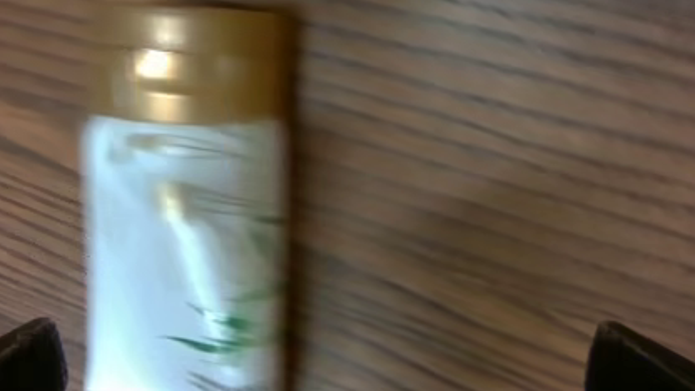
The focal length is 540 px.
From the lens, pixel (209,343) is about 0.15 m away.
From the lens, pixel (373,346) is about 0.18 m away.
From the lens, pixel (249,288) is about 0.15 m away.
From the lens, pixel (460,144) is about 0.16 m away.
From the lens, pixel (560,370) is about 0.18 m away.
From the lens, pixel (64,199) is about 0.17 m away.
